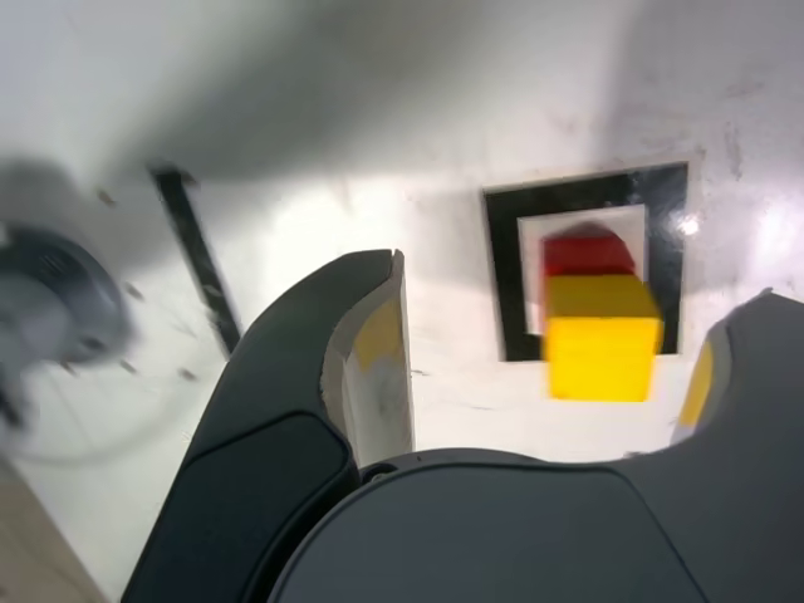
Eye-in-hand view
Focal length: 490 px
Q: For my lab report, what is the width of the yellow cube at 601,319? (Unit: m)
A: 0.042 m
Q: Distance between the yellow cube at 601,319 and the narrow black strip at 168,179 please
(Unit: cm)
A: 25.1 cm
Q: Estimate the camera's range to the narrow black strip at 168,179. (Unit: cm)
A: 29.0 cm
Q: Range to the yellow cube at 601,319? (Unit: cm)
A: 18.5 cm
